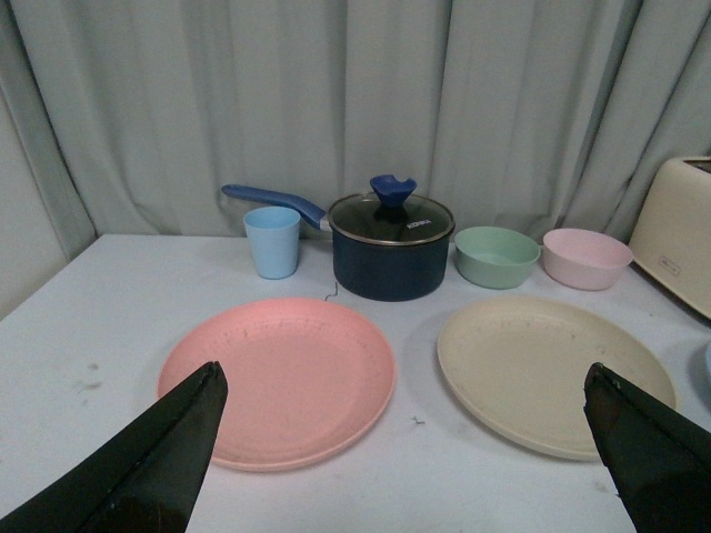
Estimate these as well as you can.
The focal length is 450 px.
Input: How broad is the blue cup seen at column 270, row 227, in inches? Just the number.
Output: 2.6
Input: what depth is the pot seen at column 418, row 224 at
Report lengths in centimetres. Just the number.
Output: 56.3
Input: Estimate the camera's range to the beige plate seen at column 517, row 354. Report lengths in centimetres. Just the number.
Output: 48.7
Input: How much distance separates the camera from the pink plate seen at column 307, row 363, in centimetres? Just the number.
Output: 47.1
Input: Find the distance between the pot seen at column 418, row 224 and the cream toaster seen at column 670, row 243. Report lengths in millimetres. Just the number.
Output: 350
